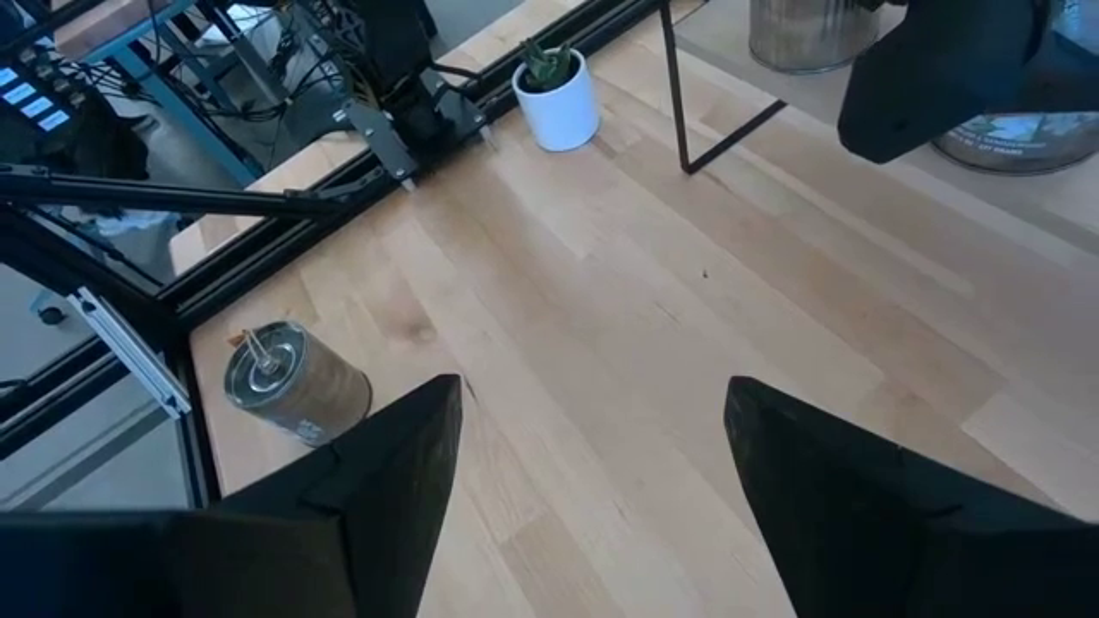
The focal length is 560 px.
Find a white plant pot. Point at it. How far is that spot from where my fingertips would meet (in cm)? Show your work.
Where the fingertips would meet: at (601, 400), depth ≈ 10.9 cm
White plant pot: at (558, 103), depth ≈ 54.3 cm
Forward = object depth - fingertip depth = 54.3 - 10.9 = 43.4 cm
Right of the fingertips ≈ 0.1 cm
Down from the fingertips ≈ -21.6 cm
Total distance = √(forward² + right² + down²) = √(43.4² + 0.1² + (-21.6)²) = 48.5 cm
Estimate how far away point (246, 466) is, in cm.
49.4
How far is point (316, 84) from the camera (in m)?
2.251
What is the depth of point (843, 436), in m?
0.078
